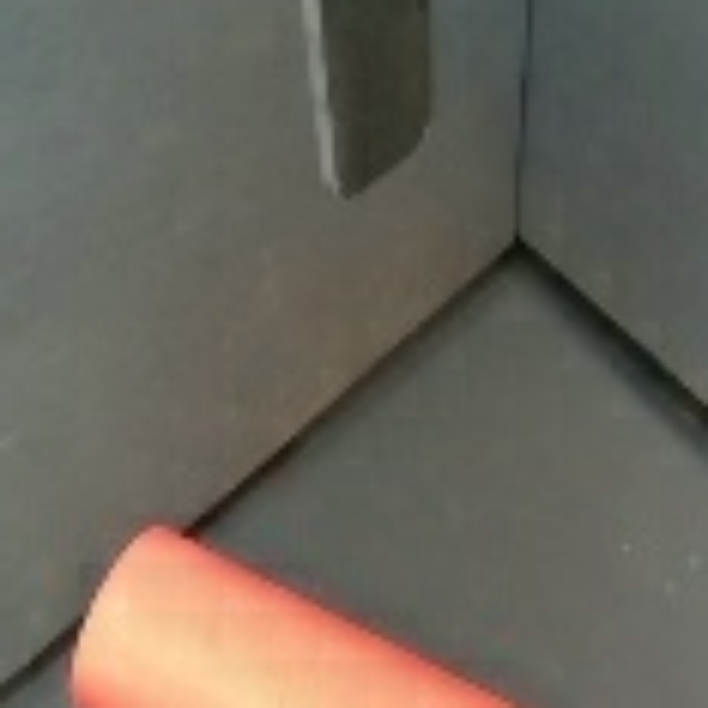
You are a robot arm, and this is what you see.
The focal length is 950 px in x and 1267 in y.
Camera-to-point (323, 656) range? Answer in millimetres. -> 282
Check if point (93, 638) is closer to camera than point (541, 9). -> yes
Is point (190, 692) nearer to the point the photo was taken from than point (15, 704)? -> yes
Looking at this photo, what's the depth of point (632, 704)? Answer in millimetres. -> 299
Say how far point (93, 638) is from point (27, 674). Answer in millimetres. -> 50
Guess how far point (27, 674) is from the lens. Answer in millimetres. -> 334
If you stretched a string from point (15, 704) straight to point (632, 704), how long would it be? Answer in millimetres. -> 207
